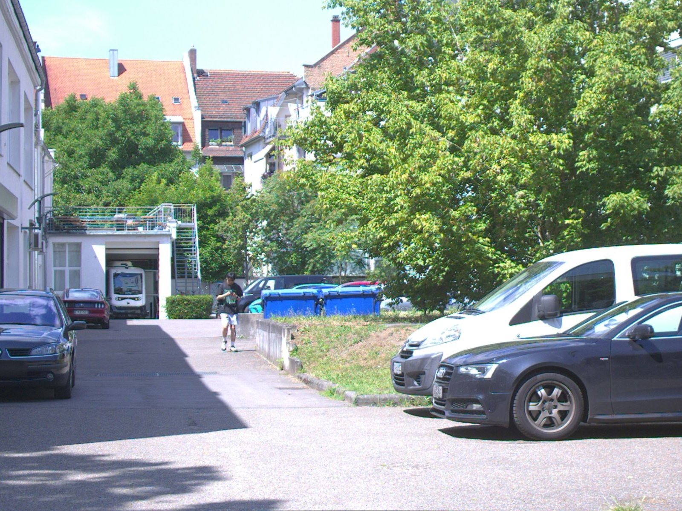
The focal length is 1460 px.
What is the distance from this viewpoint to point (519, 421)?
13.2 meters

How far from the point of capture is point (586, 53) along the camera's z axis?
26.3m

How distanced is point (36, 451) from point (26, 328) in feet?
21.0

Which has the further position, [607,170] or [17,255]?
[17,255]

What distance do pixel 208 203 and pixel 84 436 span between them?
6417 centimetres

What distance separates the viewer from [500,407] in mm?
13229

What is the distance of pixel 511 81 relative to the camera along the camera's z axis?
24375mm

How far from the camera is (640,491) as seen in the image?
10121 millimetres

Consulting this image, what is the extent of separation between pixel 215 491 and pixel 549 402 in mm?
4054

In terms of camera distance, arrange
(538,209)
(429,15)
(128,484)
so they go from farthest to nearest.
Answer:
1. (429,15)
2. (538,209)
3. (128,484)

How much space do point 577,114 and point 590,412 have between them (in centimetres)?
1180

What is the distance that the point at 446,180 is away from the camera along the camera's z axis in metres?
23.1

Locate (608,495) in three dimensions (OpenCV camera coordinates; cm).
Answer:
(181, 161, 987)

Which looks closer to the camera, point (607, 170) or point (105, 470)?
point (105, 470)

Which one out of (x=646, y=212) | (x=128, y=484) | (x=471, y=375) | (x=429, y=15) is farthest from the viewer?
(x=429, y=15)

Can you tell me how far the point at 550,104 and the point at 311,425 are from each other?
10.1 meters

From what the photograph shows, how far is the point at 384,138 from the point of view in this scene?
27681mm

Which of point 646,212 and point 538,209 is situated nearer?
point 646,212

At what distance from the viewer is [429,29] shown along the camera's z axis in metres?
26.6

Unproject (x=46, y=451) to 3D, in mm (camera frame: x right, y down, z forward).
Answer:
(-2619, 1728, 13000)

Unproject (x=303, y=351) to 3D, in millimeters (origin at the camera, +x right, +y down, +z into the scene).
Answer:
(-644, 1658, 25242)

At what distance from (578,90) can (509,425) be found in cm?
1208

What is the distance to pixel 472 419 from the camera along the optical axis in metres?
13.4
